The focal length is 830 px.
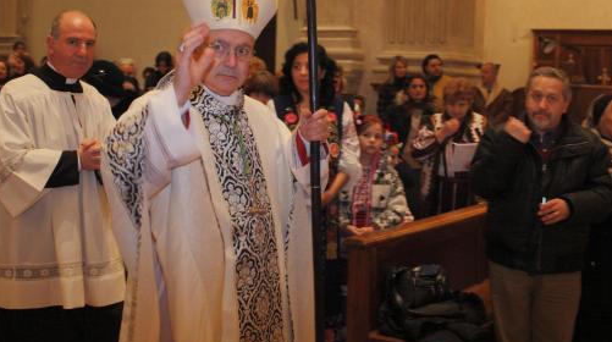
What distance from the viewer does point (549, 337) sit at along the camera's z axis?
12.6ft

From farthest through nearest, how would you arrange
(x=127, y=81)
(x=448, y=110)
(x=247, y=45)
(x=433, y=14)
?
(x=433, y=14) → (x=127, y=81) → (x=448, y=110) → (x=247, y=45)

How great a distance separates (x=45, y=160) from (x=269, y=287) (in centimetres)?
123

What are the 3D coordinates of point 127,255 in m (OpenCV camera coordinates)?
(-0.57, 0.27, 2.68)

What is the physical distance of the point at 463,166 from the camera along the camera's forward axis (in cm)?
556

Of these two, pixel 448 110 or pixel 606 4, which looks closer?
pixel 448 110

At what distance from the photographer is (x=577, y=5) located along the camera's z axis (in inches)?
472

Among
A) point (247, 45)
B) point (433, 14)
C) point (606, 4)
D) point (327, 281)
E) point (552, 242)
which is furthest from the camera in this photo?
point (606, 4)

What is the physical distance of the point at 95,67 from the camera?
4735mm

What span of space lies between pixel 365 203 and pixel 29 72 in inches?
76.2

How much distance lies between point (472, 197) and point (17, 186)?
126 inches

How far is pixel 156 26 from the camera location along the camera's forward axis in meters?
12.2

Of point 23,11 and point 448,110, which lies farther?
point 23,11

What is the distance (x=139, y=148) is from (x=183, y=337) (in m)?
0.60

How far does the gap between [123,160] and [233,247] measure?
441 mm

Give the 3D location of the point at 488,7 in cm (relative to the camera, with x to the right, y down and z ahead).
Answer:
(272, -244, 1245)

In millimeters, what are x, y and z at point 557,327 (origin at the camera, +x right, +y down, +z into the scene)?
(1139, 710, 3815)

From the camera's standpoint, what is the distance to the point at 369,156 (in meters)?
4.71

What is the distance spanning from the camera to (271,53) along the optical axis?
10.9 metres

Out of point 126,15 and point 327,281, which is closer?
point 327,281

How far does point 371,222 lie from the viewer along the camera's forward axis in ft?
15.3

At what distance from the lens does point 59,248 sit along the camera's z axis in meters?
3.54

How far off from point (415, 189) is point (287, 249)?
2.77 meters
